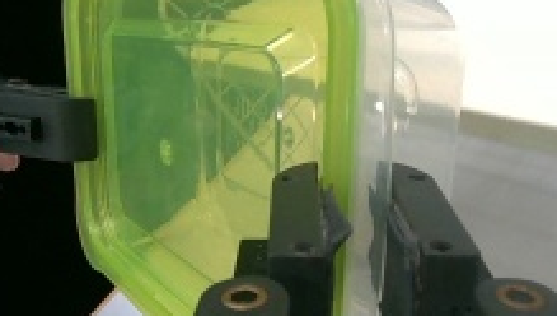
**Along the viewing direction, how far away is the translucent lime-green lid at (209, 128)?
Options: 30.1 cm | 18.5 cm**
18.5 cm

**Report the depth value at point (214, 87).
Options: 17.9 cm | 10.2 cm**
17.9 cm

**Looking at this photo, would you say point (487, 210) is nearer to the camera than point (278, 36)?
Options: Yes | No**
No

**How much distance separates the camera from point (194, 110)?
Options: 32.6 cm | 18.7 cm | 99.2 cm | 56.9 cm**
18.7 cm

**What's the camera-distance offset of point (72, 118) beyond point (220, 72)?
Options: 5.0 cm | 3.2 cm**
3.2 cm

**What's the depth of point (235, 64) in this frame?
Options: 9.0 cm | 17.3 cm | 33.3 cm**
17.3 cm

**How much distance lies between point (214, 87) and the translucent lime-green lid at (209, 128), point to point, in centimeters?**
1.4 cm.

